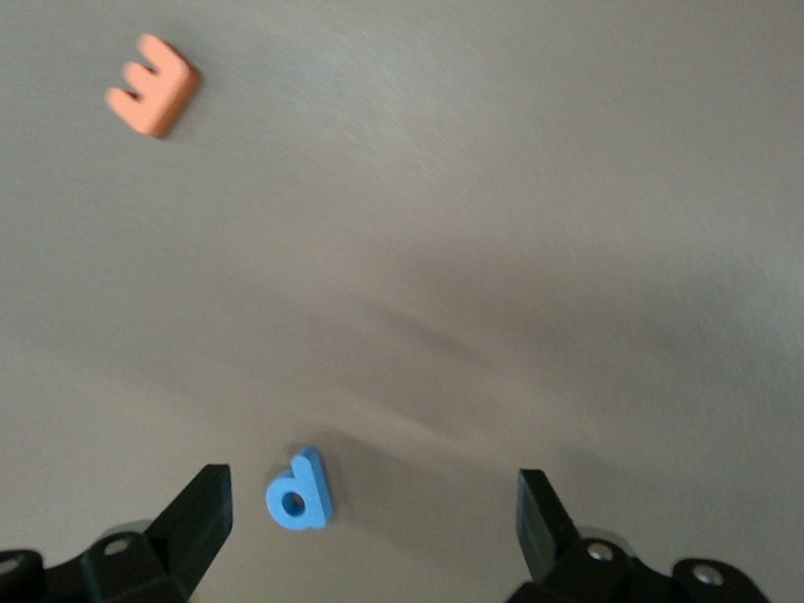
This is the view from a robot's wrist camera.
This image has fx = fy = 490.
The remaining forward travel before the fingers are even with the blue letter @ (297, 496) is 0.044 m.
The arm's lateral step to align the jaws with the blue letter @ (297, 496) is 0.037 m left.
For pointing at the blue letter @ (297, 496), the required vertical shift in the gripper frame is down.
